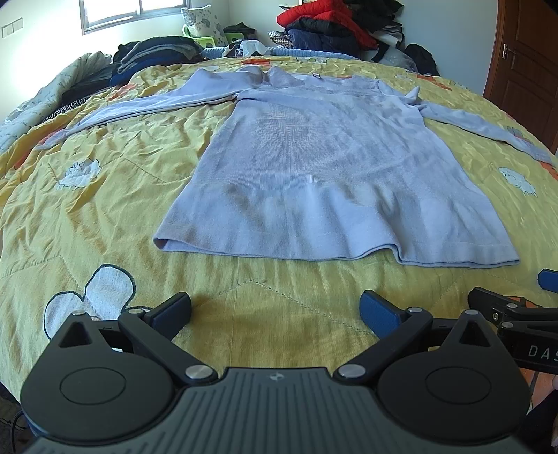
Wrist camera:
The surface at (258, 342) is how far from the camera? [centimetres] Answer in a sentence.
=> As far as I can tell, the surface at (258, 342) is 13.2 cm from the camera.
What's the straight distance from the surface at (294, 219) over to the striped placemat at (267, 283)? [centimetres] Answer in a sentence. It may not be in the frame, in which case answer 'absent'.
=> absent
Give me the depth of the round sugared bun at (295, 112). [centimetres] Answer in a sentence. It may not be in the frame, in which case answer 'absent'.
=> absent
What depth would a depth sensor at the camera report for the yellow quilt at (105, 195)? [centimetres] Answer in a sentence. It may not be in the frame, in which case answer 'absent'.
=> The yellow quilt at (105, 195) is at a depth of 21.2 cm.
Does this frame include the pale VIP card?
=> No
